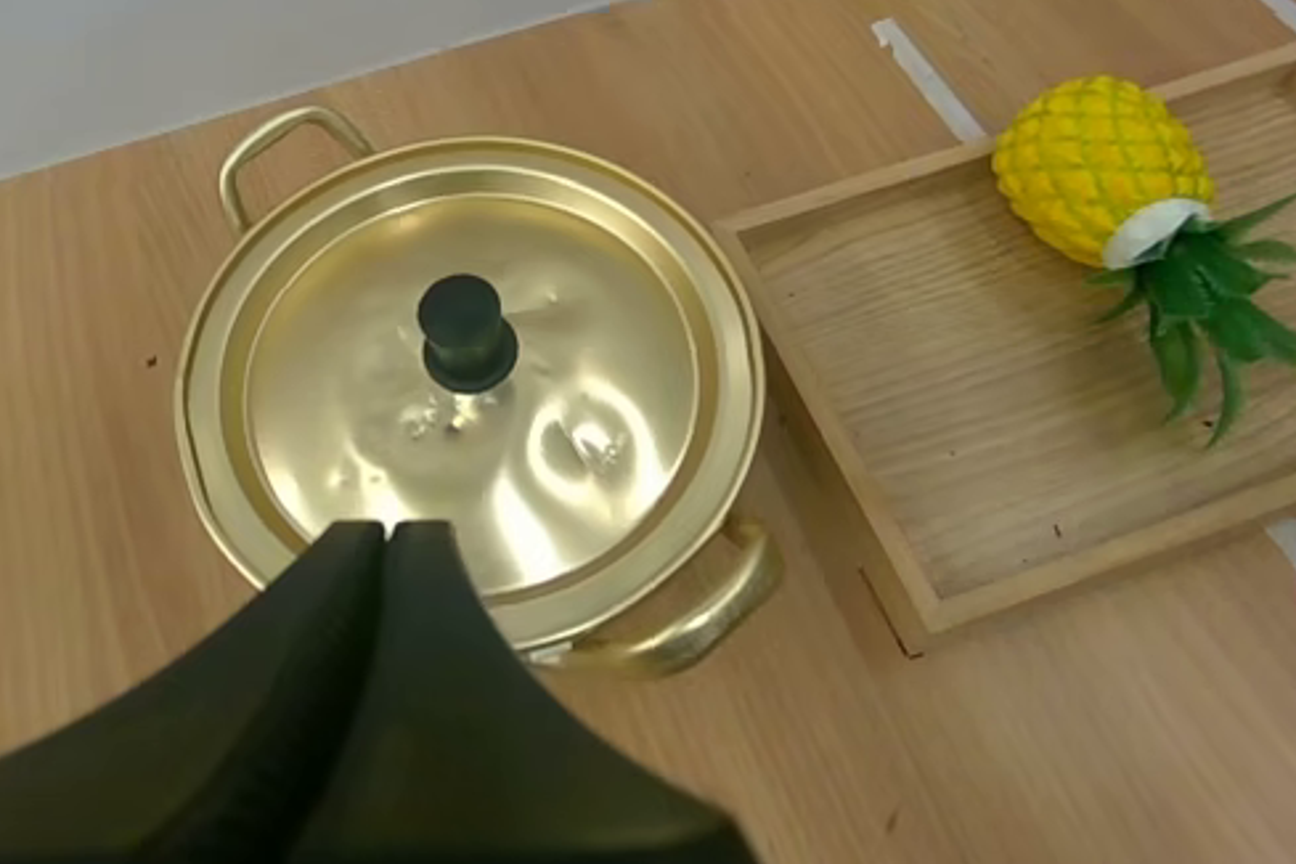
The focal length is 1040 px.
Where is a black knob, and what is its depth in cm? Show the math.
Location: (467, 335)
Opposite edges: (451, 275), (480, 391)
Apparent span = √((480 - 451)² + (391 - 275)²) = 120 px
Real span ≈ 3.4 cm
Distance from the camera = focal length × real span / apparent span = 1040 × 3.4 / 120 = 29.5 cm
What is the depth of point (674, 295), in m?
0.32
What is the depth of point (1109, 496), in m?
0.33
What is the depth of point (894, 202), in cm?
39.7
